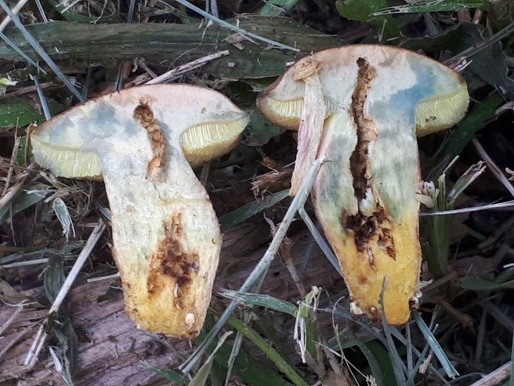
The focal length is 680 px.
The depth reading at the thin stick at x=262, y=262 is 6.6 in.
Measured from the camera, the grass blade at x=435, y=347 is 6.9 in away.
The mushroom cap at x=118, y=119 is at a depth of 7.1 in.
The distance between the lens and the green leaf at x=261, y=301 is 6.7 in.
